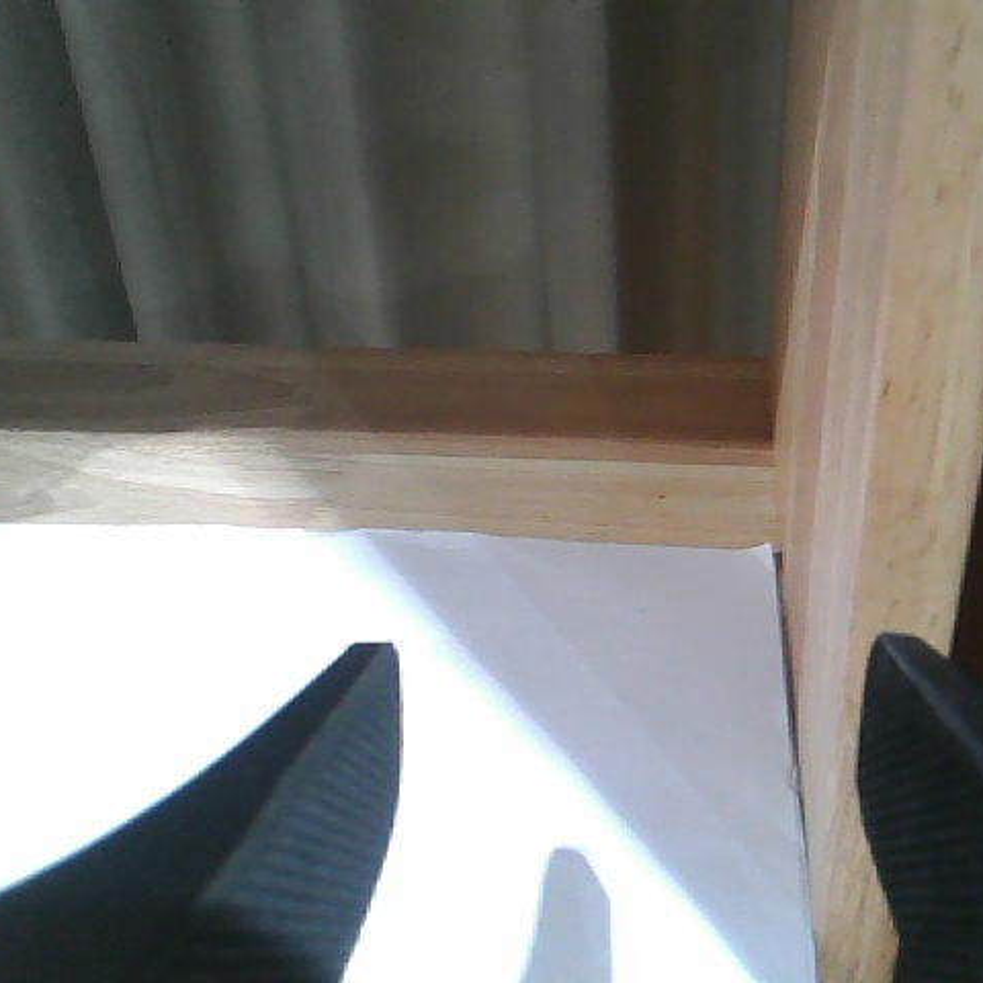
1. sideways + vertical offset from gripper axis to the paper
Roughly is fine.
Left: 6mm / down: 87mm.
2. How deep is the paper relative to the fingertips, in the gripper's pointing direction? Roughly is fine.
83mm.
